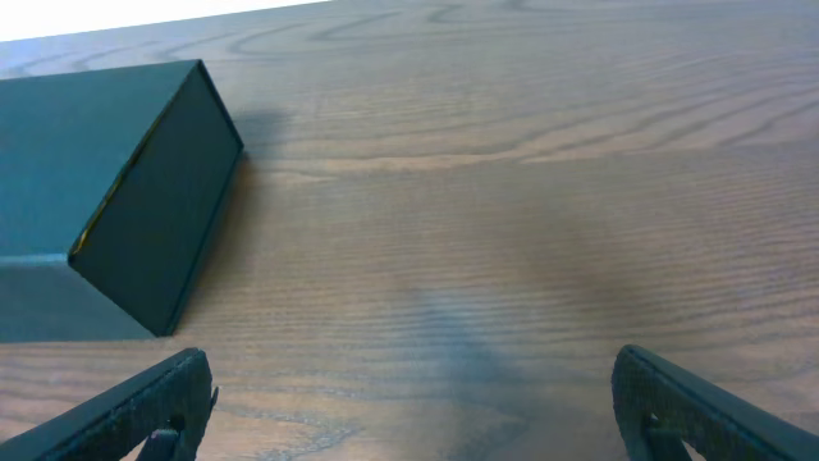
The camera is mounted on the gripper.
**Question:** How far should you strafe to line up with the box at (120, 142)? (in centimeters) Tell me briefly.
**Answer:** My estimate is 16.3 cm left.

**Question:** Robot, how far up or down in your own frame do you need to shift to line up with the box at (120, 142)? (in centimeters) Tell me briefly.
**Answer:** Go 1.9 cm up.

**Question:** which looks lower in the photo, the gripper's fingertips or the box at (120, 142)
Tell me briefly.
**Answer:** The gripper's fingertips are lower in the photo.

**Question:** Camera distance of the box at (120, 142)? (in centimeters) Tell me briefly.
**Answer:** About 23.4 cm.

